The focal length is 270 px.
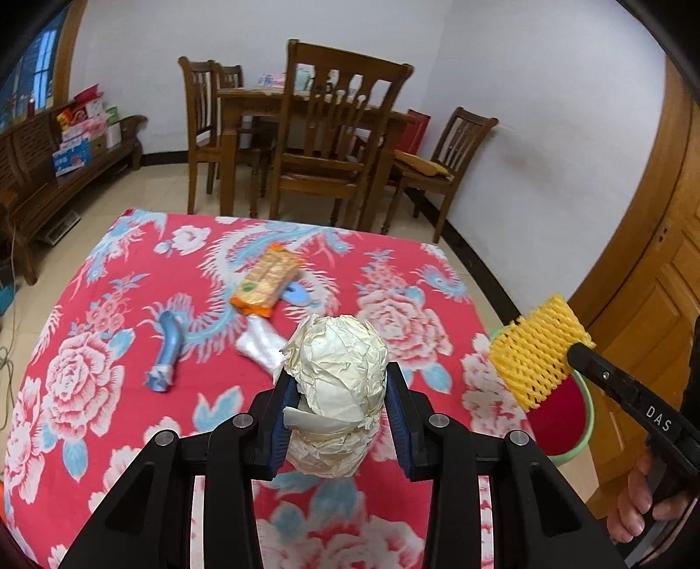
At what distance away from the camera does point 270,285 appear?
10.65 inches

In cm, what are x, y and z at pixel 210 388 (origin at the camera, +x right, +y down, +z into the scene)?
(-11.3, 7.5, 20.1)

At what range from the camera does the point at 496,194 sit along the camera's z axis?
1.298 meters

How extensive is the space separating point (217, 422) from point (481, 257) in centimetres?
161.3

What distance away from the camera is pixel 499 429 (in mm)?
228

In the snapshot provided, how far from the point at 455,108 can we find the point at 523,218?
42.99 inches

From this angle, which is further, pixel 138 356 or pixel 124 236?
pixel 124 236

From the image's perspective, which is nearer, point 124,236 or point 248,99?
point 124,236

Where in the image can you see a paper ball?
[339, 385]

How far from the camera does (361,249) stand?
407mm

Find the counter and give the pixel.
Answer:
(88, 381)

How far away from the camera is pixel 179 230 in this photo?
0.341 meters

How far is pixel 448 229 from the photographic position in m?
1.746

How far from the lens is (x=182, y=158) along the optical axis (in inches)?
76.17

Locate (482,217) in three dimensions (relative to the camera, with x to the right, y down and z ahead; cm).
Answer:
(83.7, -49.2, 142.5)

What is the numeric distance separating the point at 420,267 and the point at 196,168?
1336 millimetres

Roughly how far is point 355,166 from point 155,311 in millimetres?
920

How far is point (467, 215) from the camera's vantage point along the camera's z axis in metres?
1.567

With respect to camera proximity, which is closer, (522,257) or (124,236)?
(124,236)
